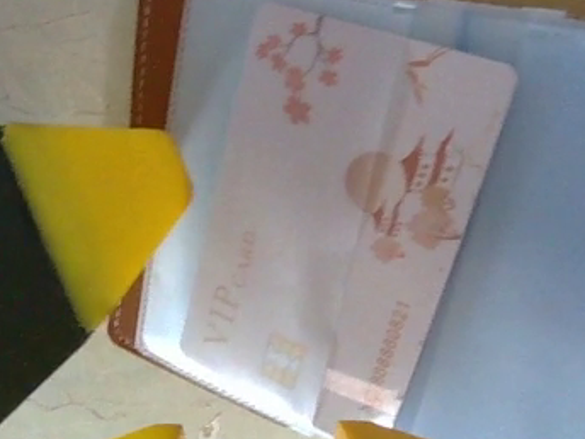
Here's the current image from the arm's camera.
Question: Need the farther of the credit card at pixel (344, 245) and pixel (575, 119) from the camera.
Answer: The credit card at pixel (344, 245)

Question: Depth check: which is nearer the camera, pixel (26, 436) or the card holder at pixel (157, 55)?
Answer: The card holder at pixel (157, 55)

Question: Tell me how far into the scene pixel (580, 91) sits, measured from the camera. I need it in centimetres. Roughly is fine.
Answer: About 12 centimeters

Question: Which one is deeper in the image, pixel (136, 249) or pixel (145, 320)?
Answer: Pixel (145, 320)

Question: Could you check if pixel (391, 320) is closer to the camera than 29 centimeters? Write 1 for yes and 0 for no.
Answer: 1

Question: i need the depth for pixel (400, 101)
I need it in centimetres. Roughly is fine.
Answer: About 13 centimeters

